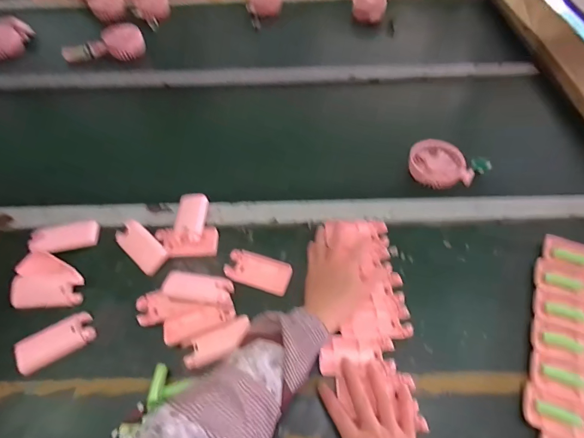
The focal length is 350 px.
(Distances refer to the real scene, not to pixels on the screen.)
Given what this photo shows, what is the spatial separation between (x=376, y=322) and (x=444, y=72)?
23.92 inches

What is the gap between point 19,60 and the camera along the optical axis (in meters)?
0.932

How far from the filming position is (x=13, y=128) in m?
0.992

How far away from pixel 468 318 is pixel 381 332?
128mm

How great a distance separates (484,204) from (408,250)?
0.169 metres

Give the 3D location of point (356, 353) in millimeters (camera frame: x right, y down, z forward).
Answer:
(83, 175, 455)

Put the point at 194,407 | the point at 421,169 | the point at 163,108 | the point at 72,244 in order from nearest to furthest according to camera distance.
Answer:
the point at 194,407 → the point at 72,244 → the point at 421,169 → the point at 163,108

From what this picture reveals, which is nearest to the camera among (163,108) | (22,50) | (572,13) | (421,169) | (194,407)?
(194,407)

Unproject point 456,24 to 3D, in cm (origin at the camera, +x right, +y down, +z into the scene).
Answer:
(49.4, -58.6, 105.3)

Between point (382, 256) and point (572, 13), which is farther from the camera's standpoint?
point (572, 13)

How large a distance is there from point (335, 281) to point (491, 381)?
0.228m

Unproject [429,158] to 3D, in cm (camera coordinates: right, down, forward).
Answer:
(24.5, -10.8, 62.3)

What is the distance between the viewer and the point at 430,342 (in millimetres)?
465

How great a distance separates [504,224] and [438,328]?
21.5 centimetres

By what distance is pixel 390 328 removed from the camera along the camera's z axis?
46.5 cm

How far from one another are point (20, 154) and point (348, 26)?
1024mm

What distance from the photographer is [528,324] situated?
47.1 cm

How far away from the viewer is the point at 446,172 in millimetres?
600

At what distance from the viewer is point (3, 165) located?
100.1 centimetres

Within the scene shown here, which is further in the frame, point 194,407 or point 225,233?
point 225,233

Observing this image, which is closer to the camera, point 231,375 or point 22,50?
point 231,375

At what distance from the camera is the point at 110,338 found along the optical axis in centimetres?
49.0

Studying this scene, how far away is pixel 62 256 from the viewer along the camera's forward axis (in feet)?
1.762
